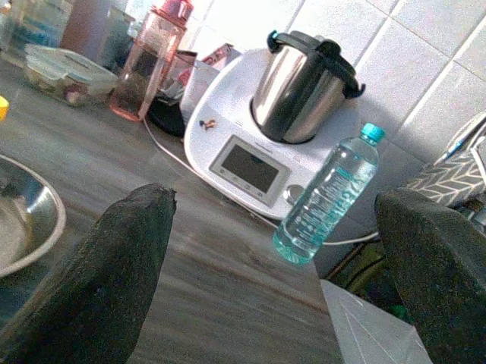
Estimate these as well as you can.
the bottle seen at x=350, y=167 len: 22.3 centimeters.
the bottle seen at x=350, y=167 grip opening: 6.2 centimeters.
